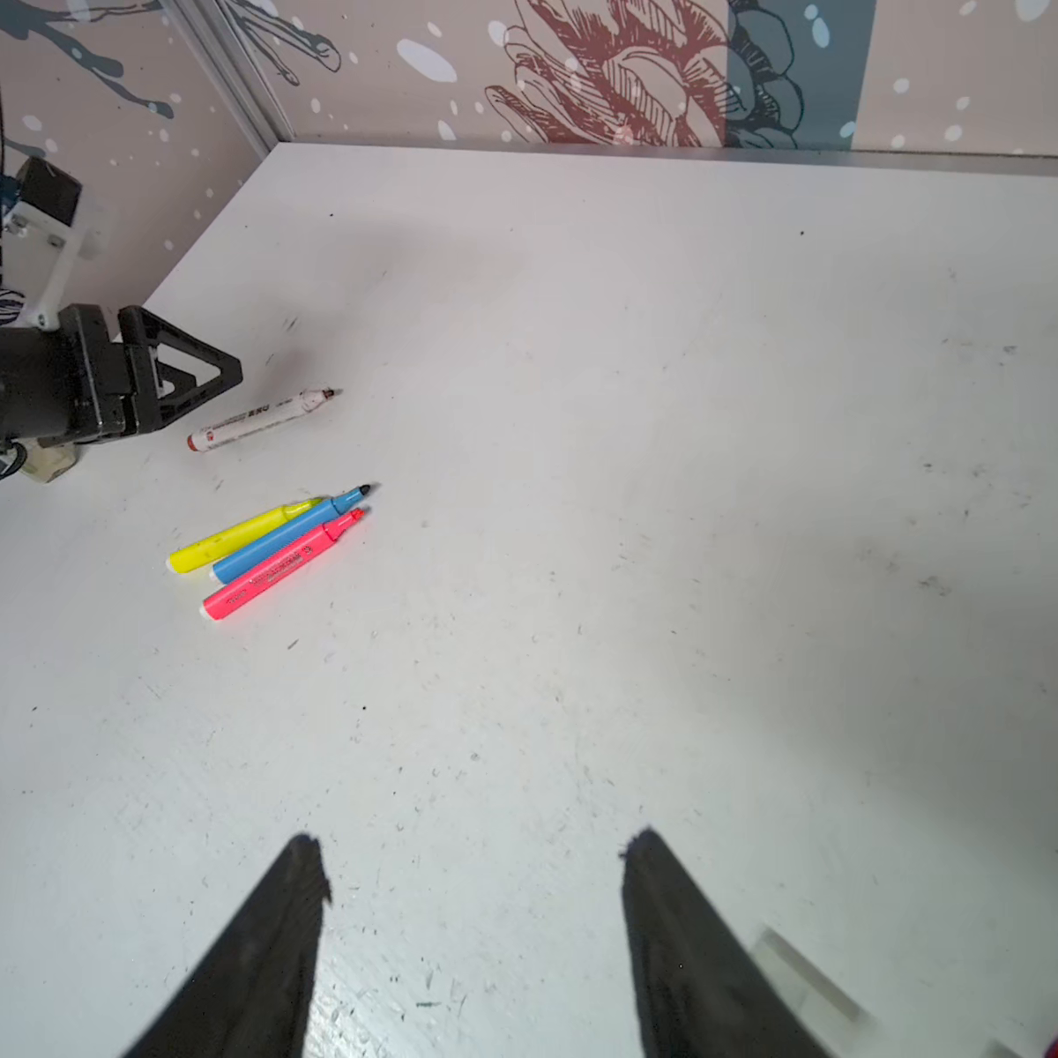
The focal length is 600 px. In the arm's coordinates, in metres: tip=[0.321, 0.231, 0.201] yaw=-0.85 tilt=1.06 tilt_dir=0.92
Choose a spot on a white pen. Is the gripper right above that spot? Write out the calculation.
White pen: at (257, 420)
Where the gripper would land: (620, 893)
Error right in the image ≈ -0.236 m
Error up in the image ≈ 0.297 m
Image right, in the arm's axes = (cos(yaw), sin(yaw)) = (cos(-0.85), sin(-0.85)) = (0.660, -0.751)
Image up, in the arm's axes = (-sin(yaw), cos(yaw)) = (0.751, 0.660)
Move = error right × image right + error up × image up = -0.236 × (0.660, -0.751) + 0.297 × (0.751, 0.660) = (0.067, 0.373) m
New position = tip + move = (0.321, 0.231) + (0.067, 0.373) = (0.388, 0.604) m
Distance to move = √(0.067² + 0.373²) = 0.379 m
Lined up (within 0.02 m)? 0.379 ≥ 0.02, so no
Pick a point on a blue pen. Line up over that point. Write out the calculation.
Blue pen: at (339, 504)
Where the gripper would land: (620, 893)
Error right in the image ≈ -0.154 m
Error up in the image ≈ 0.207 m
Image right, in the arm's axes = (cos(yaw), sin(yaw)) = (cos(-0.85), sin(-0.85)) = (0.660, -0.751)
Image up, in the arm's axes = (-sin(yaw), cos(yaw)) = (0.751, 0.660)
Move = error right × image right + error up × image up = -0.154 × (0.660, -0.751) + 0.207 × (0.751, 0.660) = (0.054, 0.252) m
New position = tip + move = (0.321, 0.231) + (0.054, 0.252) = (0.375, 0.483) m
Distance to move = √(0.054² + 0.252²) = 0.258 m
Lined up before moving (within 0.02 m)? 0.258 ≥ 0.02, so no
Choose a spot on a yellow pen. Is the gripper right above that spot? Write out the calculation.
Yellow pen: at (204, 553)
Where the gripper would land: (620, 893)
Error right in the image ≈ -0.257 m
Error up in the image ≈ 0.192 m
Image right, in the arm's axes = (cos(yaw), sin(yaw)) = (cos(-0.85), sin(-0.85)) = (0.660, -0.751)
Image up, in the arm's axes = (-sin(yaw), cos(yaw)) = (0.751, 0.660)
Move = error right × image right + error up × image up = -0.257 × (0.660, -0.751) + 0.192 × (0.751, 0.660) = (-0.025, 0.320) m
New position = tip + move = (0.321, 0.231) + (-0.025, 0.320) = (0.296, 0.551) m
Distance to move = √((-0.025)² + 0.320²) = 0.321 m
Lined up (within 0.02 m)? 0.321 ≥ 0.02, so no
